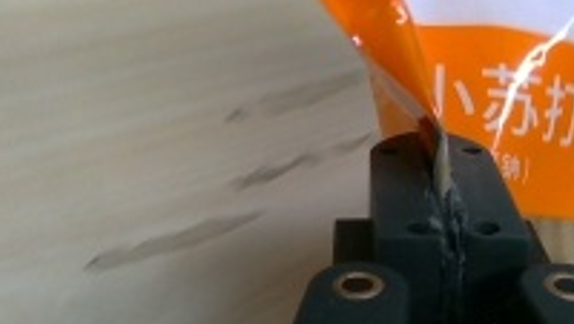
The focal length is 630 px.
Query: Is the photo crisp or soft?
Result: The photo is soft and low in resolution, with little fine detail.
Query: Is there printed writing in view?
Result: Yes, there are white printed characters on the right.
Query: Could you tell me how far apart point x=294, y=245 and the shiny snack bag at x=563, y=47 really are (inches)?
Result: 3.6 inches
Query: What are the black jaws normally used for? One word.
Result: Gripping
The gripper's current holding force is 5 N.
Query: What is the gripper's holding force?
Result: 5 N
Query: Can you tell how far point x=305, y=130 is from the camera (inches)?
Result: 8.1 inches
